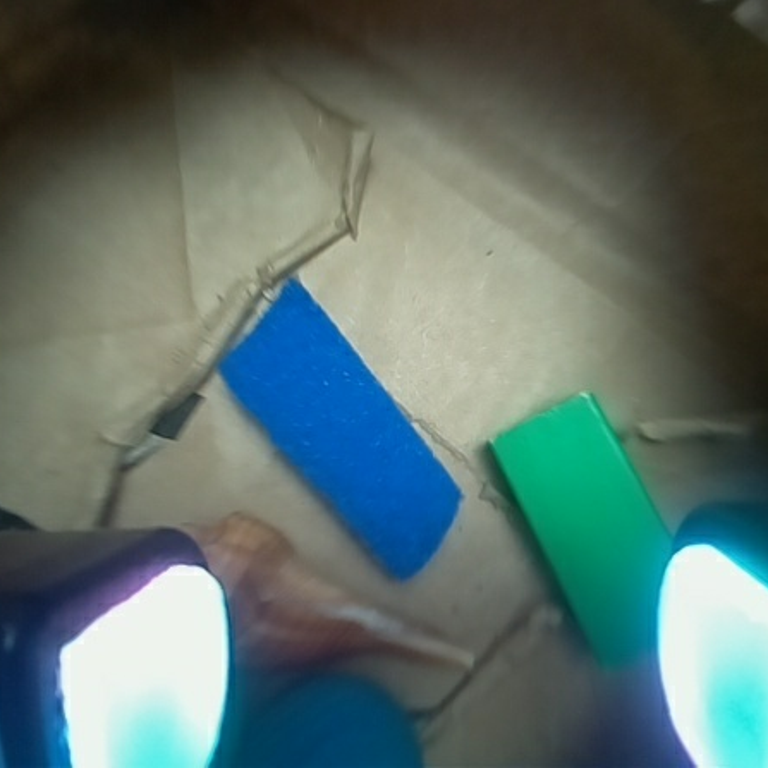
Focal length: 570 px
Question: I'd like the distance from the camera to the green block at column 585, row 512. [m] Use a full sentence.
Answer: The green block at column 585, row 512 has a depth from the camera of 0.141m.

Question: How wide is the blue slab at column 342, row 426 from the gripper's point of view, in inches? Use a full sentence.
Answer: Width-wise, the blue slab at column 342, row 426 comes in at 1.1in.

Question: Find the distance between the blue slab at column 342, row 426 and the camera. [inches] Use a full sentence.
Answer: The blue slab at column 342, row 426 lies at roughly 5.4in from the camera.

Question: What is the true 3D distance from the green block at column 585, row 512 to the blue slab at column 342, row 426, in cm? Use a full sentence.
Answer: The green block at column 585, row 512 and the blue slab at column 342, row 426 sit about 6.4cm from each other.

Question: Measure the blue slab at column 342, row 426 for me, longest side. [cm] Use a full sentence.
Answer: The span of the blue slab at column 342, row 426 along its longest direction is 7.0cm.

